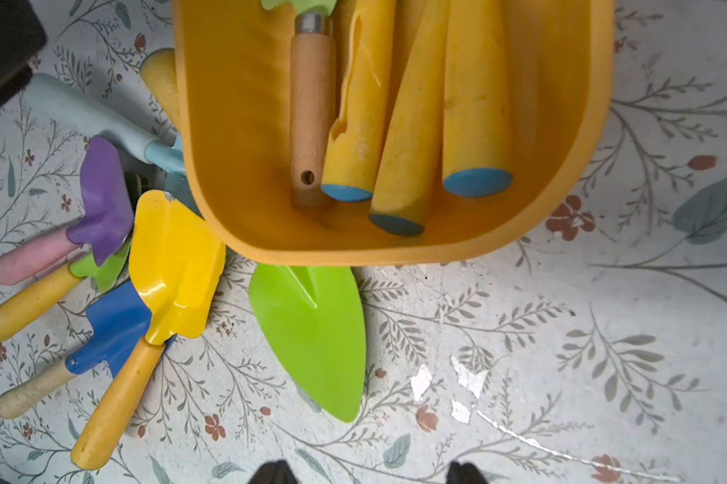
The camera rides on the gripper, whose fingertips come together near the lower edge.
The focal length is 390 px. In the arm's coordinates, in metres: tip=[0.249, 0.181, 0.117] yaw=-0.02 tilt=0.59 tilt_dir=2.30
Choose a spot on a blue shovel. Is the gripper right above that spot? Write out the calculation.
Blue shovel: pixel (120, 316)
Where the gripper would land: (464, 360)
Error right in the picture ≈ -0.261 m
Error up in the picture ≈ 0.002 m
Picture right, in the arm's axes = (cos(yaw), sin(yaw)) = (cos(-0.02), sin(-0.02)) = (1.000, -0.020)
Picture up, in the arm's axes = (-sin(yaw), cos(yaw)) = (0.020, 1.000)
Move = error right × picture right + error up × picture up = -0.261 × (1.000, -0.020) + 0.002 × (0.020, 1.000) = (-0.261, 0.007) m
New position = tip + move = (0.249, 0.181) + (-0.261, 0.007) = (-0.012, 0.188) m
Length of the move = √((-0.261)² + 0.007²) = 0.261 m
Lined up (within 0.02 m)? 0.261 ≥ 0.02, so no
